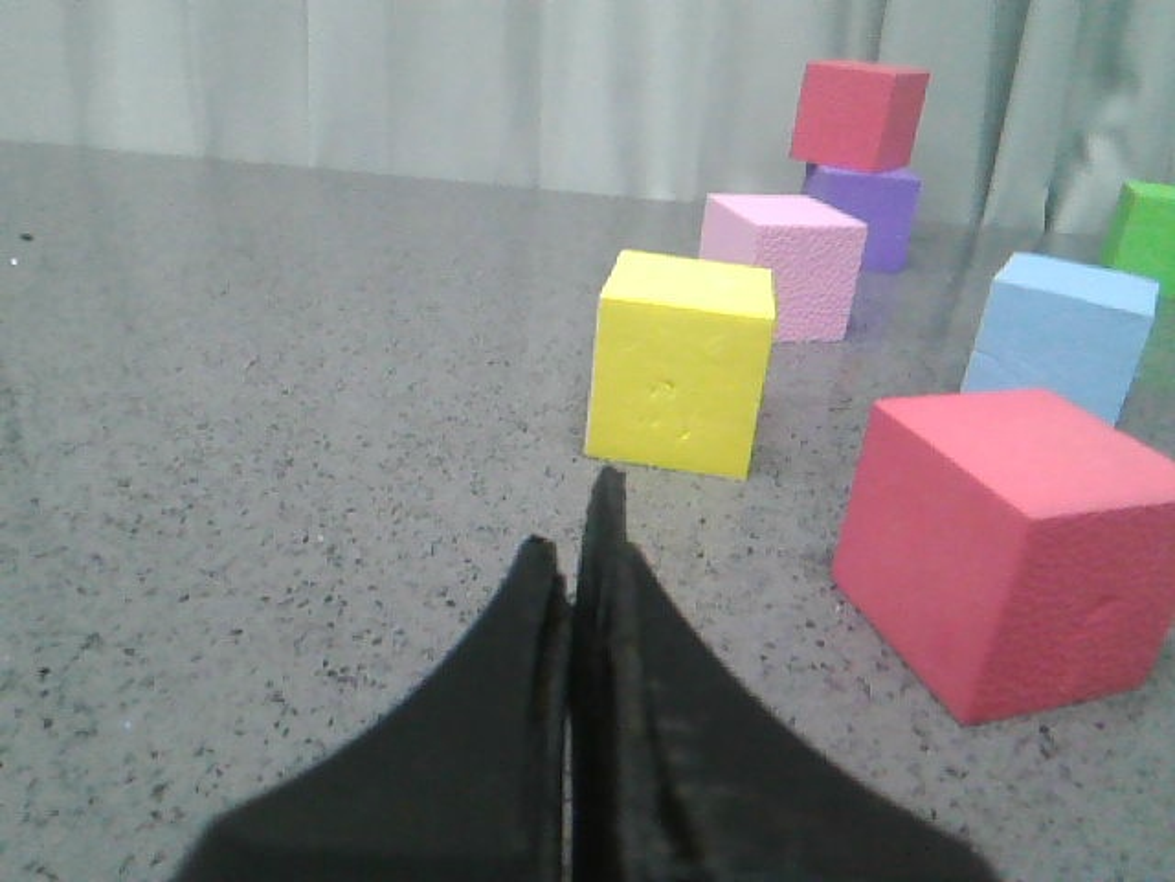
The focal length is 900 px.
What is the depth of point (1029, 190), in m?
0.744
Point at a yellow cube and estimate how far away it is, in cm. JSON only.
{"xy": [683, 322], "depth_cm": 30.5}
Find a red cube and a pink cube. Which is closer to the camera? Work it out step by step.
Red cube: at (858, 111), depth ≈ 56.7 cm
Pink cube: at (1005, 552), depth ≈ 20.8 cm
Compare the depths: 20.8 < 56.7
Closer: pink cube
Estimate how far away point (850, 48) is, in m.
0.705
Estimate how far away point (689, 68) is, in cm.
70.7
